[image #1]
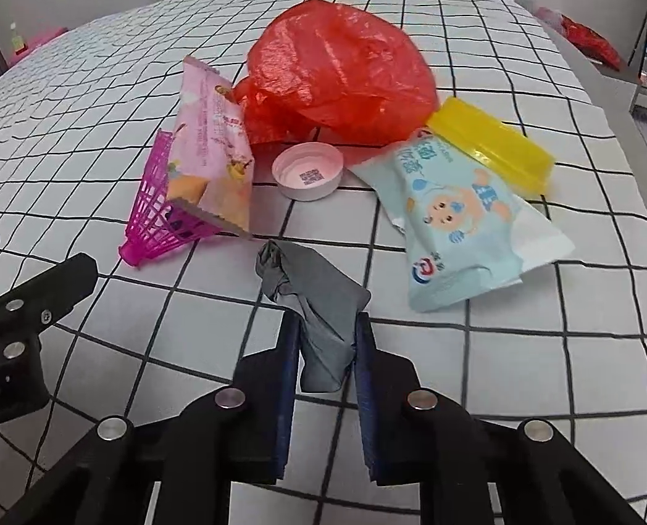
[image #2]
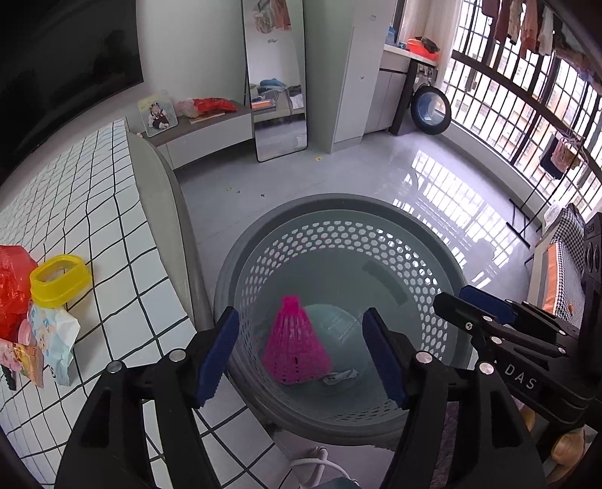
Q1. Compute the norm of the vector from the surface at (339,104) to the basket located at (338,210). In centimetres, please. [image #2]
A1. 138.2 centimeters

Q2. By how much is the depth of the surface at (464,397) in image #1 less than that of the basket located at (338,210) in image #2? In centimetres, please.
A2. 14.4 centimeters

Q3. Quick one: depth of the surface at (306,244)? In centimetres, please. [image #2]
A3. 31.2 centimeters

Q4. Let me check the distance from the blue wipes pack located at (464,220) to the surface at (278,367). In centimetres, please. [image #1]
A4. 9.7 centimeters

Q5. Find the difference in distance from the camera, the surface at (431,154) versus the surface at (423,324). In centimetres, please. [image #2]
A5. 160.9 centimeters

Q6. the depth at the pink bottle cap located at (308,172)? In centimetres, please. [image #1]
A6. 21.4 centimeters

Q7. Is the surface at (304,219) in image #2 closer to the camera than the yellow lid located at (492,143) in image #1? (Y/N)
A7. N

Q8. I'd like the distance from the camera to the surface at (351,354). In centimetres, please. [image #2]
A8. 40.0 centimeters

